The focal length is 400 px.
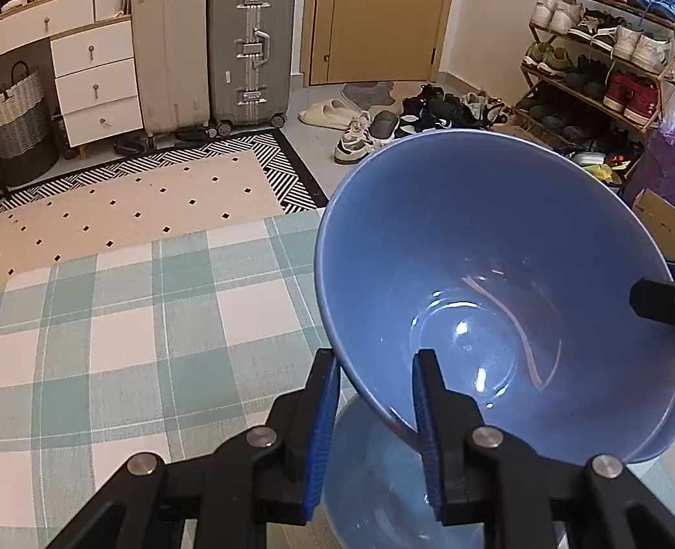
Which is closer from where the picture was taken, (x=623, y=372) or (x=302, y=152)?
(x=623, y=372)

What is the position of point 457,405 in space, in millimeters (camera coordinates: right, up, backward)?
(29, -33, -91)

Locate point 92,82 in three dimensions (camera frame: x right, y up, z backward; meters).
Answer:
(-1.226, 0.904, -1.498)

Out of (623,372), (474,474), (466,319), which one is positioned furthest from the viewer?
(466,319)

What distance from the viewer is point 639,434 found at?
0.127 m

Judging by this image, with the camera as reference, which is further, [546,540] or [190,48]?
[190,48]

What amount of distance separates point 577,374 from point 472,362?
6.3 cm

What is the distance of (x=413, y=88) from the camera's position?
2.654 m

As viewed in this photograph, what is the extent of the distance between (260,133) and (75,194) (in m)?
1.029

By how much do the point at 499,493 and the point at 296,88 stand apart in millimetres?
2815

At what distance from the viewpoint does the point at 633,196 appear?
1376mm

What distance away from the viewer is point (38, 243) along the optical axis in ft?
4.465

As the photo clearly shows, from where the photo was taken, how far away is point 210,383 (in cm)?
44.9

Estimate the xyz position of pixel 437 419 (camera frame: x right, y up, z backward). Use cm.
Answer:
(2.3, -3.4, -8.6)

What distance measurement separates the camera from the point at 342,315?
15.0cm

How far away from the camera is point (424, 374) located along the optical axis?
0.105 metres

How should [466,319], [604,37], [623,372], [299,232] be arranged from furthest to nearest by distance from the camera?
1. [604,37]
2. [299,232]
3. [466,319]
4. [623,372]

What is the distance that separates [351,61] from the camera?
8.283 feet

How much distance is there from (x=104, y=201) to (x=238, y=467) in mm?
1860

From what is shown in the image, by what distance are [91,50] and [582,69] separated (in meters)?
2.403

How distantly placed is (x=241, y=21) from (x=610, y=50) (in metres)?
1.710

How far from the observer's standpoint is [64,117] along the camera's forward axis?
5.094ft

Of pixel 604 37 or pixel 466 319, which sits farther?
pixel 604 37
